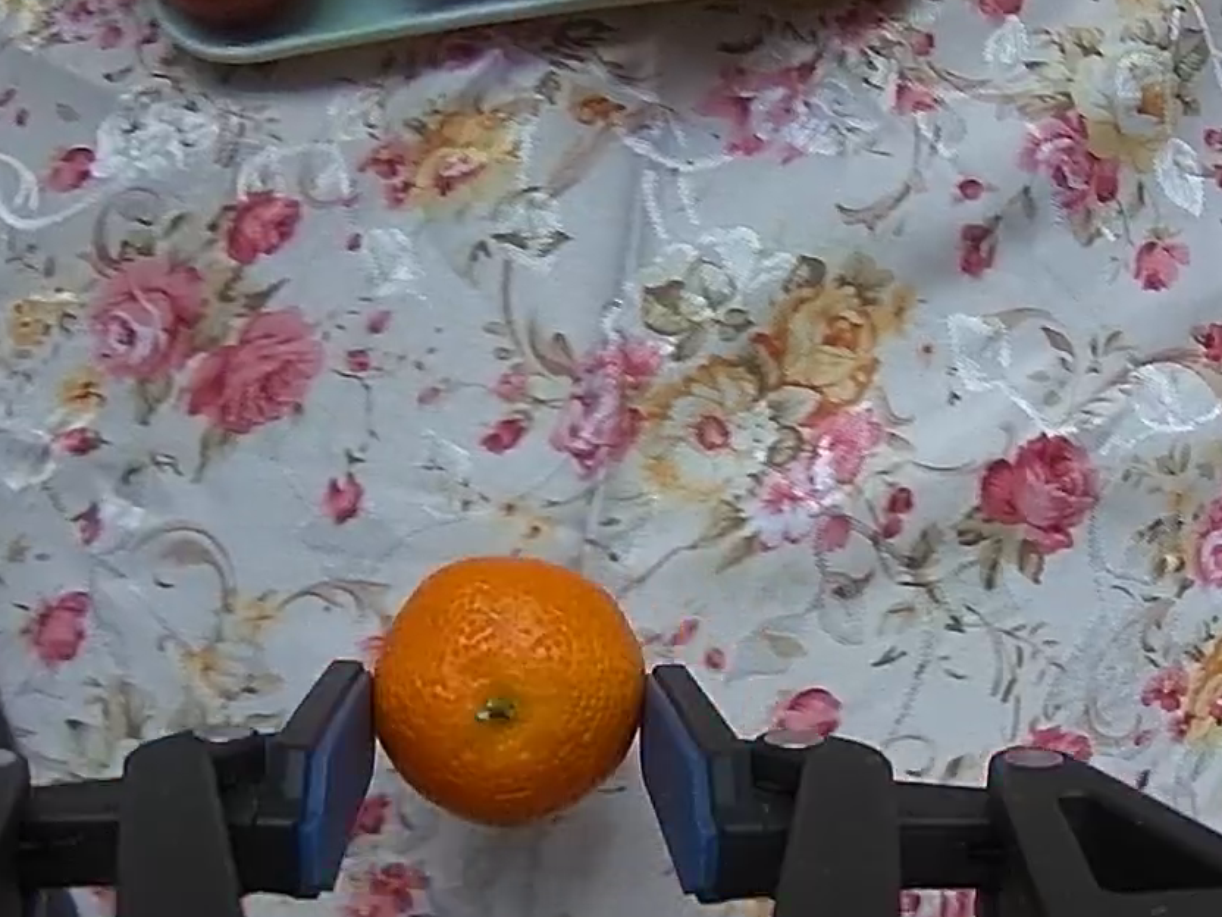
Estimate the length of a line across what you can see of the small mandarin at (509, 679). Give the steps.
Physical size: about 3.4 cm
Edges: (471, 820), (541, 562)
Size in the image = sqrt((541 - 471)^2 + (820 - 562)^2) = 267 px
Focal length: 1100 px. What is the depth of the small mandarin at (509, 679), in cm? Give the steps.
Depth = focal length * physical size / size in the image = 1100 * 3.4 / 267 = 14.0 cm
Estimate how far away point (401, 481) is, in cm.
21.1
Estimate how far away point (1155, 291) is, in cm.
19.8
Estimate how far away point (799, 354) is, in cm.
20.6
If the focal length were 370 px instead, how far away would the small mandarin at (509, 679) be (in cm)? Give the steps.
Depth = focal length * physical size / size in the image = 370 * 3.4 / 267 = 4.7 cm
